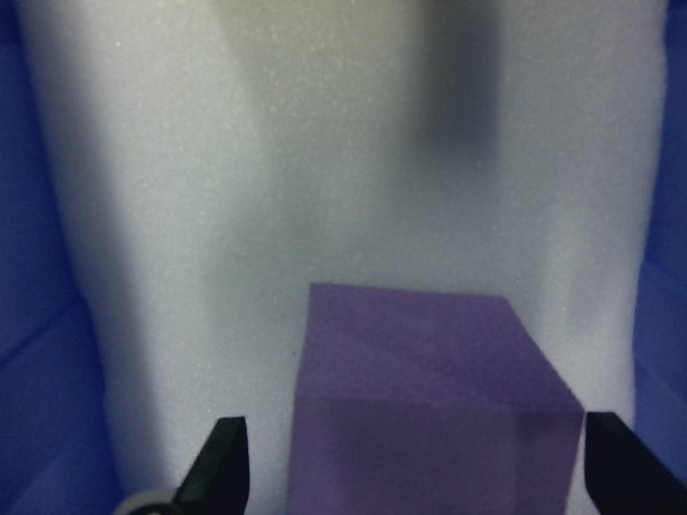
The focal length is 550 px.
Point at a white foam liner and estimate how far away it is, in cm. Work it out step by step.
Location: (344, 181)
Edges: (67, 228), (645, 228)
Apparent span = 645 - 67 = 578 px
Real span ≈ 17.2 cm
Depth = focal length × real span / apparent span = 550 × 17.2 / 578 = 16.4 cm
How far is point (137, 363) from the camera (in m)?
0.17
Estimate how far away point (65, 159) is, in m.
0.16
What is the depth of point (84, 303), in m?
0.17
